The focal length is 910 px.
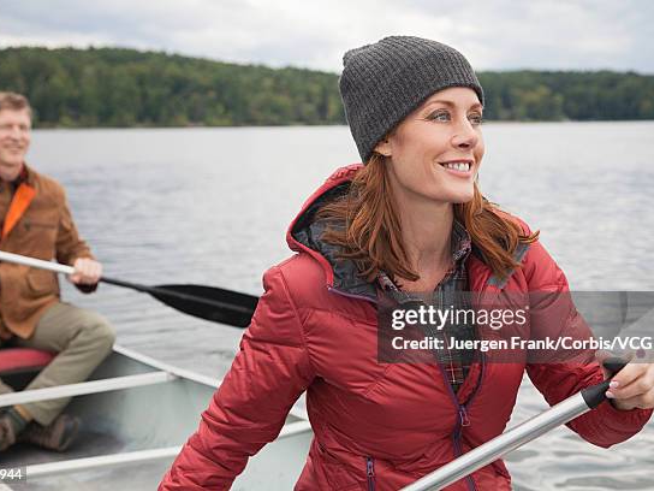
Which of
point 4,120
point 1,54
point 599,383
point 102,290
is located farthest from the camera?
point 1,54

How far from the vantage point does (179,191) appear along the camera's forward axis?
100 feet

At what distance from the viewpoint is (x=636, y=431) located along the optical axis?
213 cm

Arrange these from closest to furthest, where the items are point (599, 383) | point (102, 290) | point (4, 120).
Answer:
point (599, 383) < point (4, 120) < point (102, 290)

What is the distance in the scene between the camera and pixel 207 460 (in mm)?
2167

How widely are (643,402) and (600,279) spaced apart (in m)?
11.7

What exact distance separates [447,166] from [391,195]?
0.18m

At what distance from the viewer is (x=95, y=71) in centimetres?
6734

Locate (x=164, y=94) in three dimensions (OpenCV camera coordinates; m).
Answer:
(-12.46, -11.54, 69.61)

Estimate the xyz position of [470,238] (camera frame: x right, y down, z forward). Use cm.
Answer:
(34, -2, 216)

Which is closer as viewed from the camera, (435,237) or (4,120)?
(435,237)

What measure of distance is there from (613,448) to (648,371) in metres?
4.86

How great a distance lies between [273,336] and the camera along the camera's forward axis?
209 cm

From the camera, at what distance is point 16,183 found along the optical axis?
5313mm

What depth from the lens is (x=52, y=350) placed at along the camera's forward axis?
529 cm

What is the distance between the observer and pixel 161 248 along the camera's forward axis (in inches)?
708

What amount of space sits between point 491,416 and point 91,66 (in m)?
69.0

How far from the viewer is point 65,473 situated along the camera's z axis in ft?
13.7

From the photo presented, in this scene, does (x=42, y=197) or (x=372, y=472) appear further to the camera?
(x=42, y=197)

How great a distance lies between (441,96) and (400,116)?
102 mm

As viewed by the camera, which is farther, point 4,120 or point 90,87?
point 90,87

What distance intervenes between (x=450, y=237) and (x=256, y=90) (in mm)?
69259

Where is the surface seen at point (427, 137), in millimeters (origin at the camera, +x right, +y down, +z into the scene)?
(226, -242, 2059)
